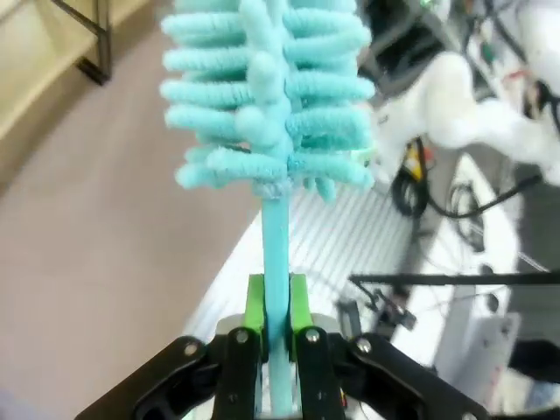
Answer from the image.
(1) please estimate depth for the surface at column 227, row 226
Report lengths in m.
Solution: About 0.597 m.
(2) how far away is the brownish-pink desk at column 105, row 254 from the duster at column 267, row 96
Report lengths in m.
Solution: About 0.514 m.
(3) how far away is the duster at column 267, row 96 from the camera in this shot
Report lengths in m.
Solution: About 0.091 m.
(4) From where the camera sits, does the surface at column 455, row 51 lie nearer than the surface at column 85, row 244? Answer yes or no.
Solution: No.
